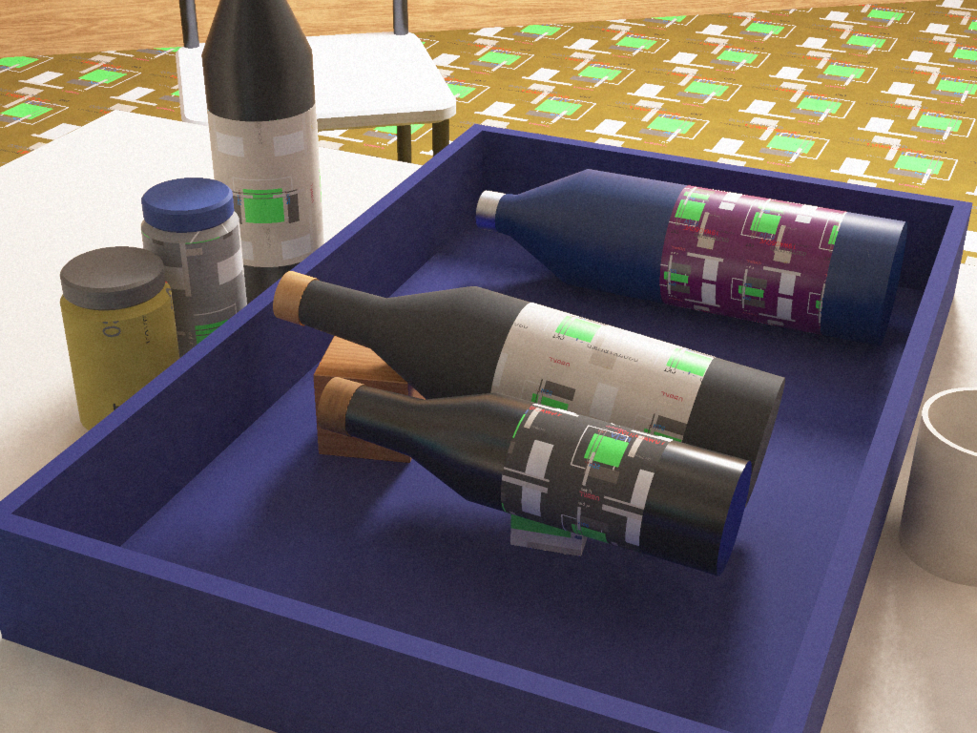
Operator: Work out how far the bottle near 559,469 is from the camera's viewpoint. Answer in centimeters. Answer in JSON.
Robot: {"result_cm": 68.9}
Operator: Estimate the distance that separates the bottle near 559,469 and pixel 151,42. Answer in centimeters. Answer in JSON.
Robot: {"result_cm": 353.5}
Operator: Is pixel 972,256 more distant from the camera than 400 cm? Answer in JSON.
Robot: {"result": false}
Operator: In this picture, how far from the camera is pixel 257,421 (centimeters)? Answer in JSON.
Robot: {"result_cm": 88.0}
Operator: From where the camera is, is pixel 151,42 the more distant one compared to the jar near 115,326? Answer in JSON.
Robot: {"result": true}
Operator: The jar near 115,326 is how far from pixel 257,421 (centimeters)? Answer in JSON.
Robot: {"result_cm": 11.3}
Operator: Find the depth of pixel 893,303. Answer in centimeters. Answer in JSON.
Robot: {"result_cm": 99.2}
